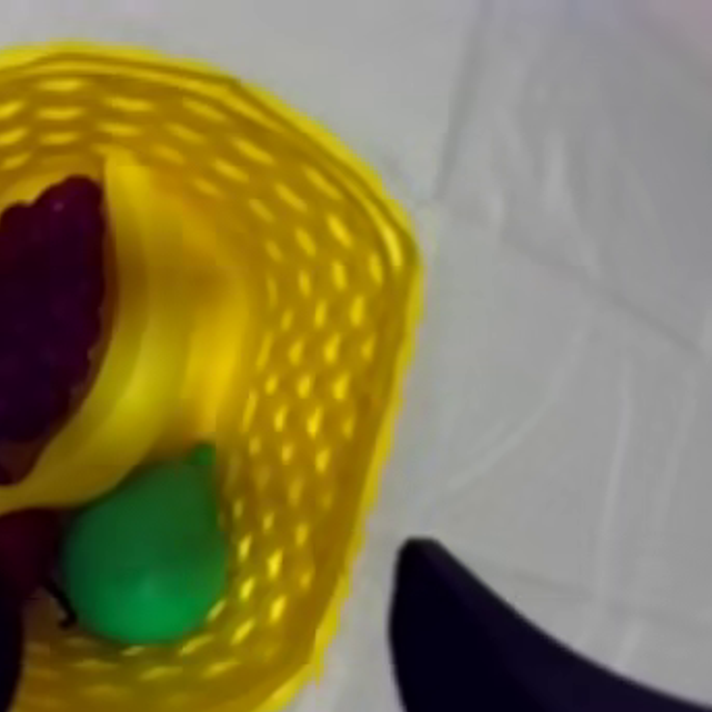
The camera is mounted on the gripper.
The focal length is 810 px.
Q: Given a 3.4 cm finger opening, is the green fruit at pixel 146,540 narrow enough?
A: nope
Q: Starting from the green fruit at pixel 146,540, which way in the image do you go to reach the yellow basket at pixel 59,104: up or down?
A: up
